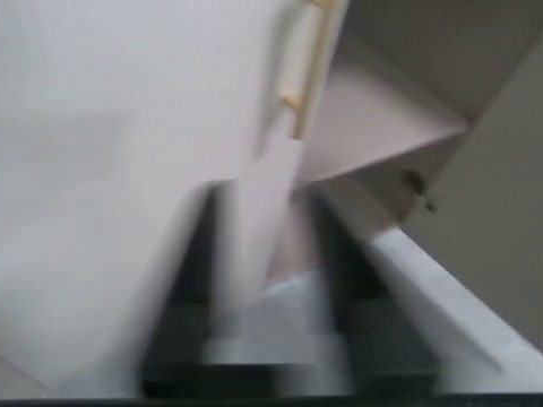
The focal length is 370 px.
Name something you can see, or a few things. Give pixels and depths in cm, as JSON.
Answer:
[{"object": "gold handle", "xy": [312, 62], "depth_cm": 26.4}]

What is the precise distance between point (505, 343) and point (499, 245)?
30.4cm

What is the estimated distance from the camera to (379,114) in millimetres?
590

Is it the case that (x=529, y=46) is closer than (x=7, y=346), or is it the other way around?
(x=7, y=346)

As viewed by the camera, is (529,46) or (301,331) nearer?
(529,46)

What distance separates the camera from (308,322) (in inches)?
30.50

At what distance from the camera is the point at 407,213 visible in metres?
0.791

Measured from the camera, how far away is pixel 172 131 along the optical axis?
0.847 feet

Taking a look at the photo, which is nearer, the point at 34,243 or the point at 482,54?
the point at 34,243

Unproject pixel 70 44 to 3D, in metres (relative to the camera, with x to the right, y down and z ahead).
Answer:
(-0.099, -0.078, 0.174)

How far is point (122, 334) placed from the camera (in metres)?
0.510

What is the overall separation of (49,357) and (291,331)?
45.7 centimetres

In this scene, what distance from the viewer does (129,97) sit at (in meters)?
0.216

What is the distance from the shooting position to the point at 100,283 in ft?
1.204

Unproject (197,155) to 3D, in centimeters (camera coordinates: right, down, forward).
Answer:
(-6.1, -3.9, 29.7)

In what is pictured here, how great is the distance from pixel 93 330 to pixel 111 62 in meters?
0.376

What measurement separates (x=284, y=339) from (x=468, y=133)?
0.499 m

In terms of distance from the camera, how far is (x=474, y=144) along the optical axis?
0.620 metres
